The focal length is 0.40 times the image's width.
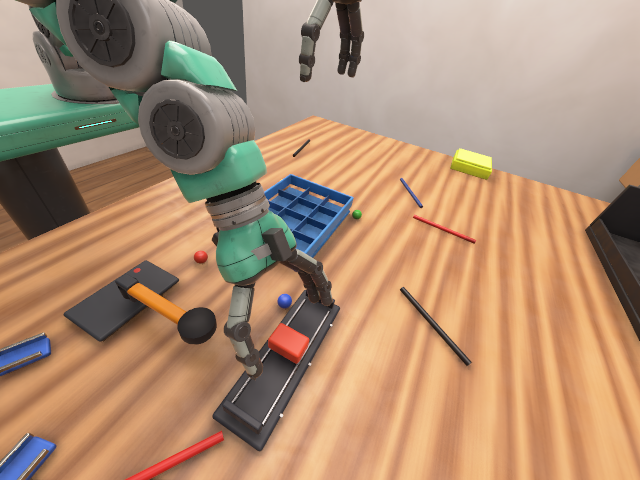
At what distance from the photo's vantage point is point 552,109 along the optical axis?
1288 mm

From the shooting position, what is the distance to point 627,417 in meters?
0.381

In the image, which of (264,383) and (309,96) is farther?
(309,96)

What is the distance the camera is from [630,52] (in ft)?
3.585

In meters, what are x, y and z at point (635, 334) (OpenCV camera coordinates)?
(0.585, 0.175, 0.499)

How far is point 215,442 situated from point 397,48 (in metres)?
1.765

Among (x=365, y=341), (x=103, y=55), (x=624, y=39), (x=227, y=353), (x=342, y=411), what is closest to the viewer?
(x=103, y=55)

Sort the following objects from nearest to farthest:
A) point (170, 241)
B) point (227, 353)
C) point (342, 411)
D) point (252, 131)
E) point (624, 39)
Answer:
point (252, 131) → point (342, 411) → point (227, 353) → point (170, 241) → point (624, 39)

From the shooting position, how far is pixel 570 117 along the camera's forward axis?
127.5cm

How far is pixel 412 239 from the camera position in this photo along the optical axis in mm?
630

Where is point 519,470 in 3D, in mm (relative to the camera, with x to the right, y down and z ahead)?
(235, 271, 317)

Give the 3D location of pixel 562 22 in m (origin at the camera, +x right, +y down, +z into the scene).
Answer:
(1.018, -0.913, 1.131)

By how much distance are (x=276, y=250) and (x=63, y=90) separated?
0.837 meters

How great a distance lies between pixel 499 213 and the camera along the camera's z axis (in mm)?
778

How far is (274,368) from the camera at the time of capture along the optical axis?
0.357 m

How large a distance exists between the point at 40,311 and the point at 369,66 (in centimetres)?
172.8

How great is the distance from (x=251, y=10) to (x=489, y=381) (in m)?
2.167

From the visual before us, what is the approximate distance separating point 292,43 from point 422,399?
6.396 ft

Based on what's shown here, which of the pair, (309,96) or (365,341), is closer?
(365,341)

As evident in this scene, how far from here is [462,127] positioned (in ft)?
4.897

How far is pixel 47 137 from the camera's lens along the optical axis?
634mm

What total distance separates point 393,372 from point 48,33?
39.48 inches
